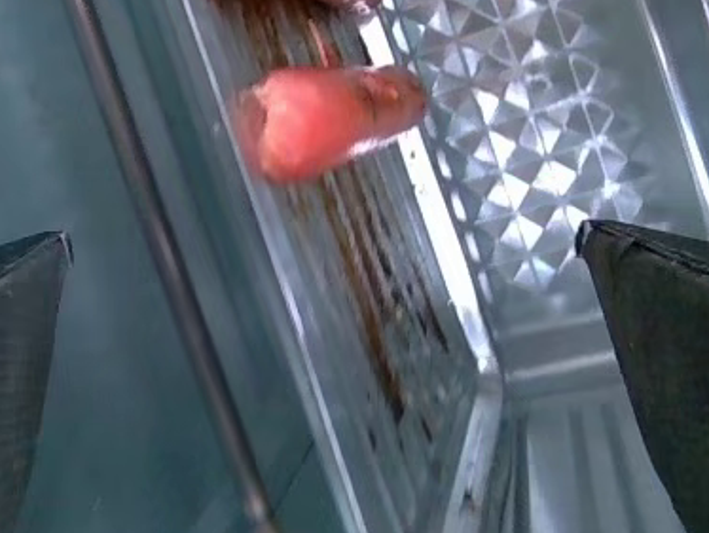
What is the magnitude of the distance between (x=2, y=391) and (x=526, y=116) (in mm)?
307

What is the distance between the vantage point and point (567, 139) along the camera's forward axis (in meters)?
0.344

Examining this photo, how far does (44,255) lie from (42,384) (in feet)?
0.051

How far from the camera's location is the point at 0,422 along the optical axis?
0.240 feet

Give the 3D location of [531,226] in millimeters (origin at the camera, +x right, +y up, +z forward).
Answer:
(80, 19, 358)

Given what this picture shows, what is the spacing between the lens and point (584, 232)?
0.114 metres

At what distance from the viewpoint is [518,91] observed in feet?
1.135

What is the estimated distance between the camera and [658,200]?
1.099 feet

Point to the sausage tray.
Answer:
(408, 213)

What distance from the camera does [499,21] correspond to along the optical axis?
34.0 centimetres

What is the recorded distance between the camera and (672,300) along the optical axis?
8.8 centimetres

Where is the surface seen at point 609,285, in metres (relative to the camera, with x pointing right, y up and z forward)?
(0.032, -0.002, 0.102)

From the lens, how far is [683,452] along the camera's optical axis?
88 millimetres
